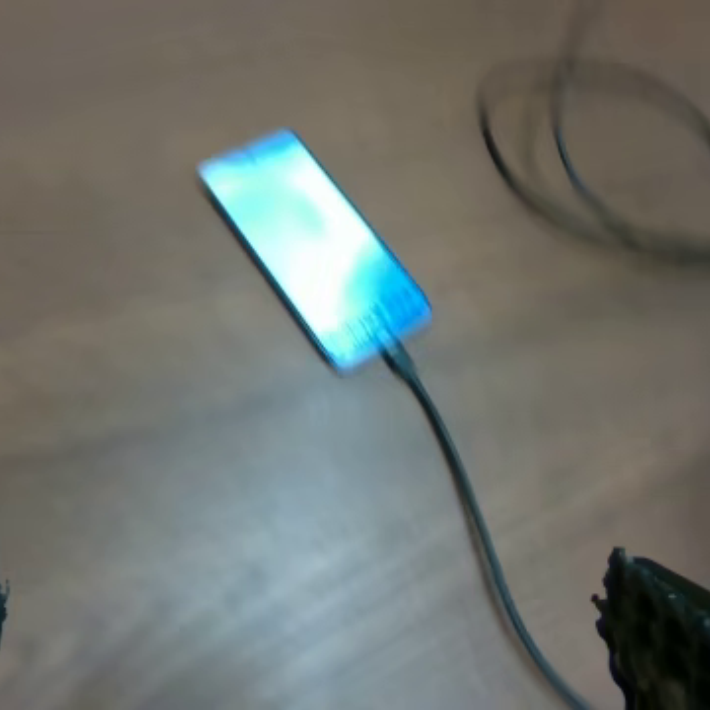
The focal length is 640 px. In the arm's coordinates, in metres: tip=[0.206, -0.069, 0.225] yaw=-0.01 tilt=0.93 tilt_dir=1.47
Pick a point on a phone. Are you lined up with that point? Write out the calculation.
Phone: at (338, 277)
Spot straight below the gripper: (244, 646)
Gap right in the picture ≈ 0.046 m
Gap up in the picture ≈ 0.207 m
Picture right, in the arm's axes = (cos(yaw), sin(yaw)) = (cos(-0.01), sin(-0.01)) = (1.000, -0.010)
Picture up, in the arm's axes = (-sin(yaw), cos(yaw)) = (0.010, 1.000)
Move = gap right × picture right + gap up × picture up = 0.046 × (1.000, -0.010) + 0.207 × (0.010, 1.000) = (0.048, 0.207) m
Target = tip + move = (0.206, -0.069) + (0.048, 0.207) = (0.254, 0.138) m
Distance to move = √(0.048² + 0.207²) = 0.212 m
Lined up (within 0.02 m)? 0.212 ≥ 0.02, so no
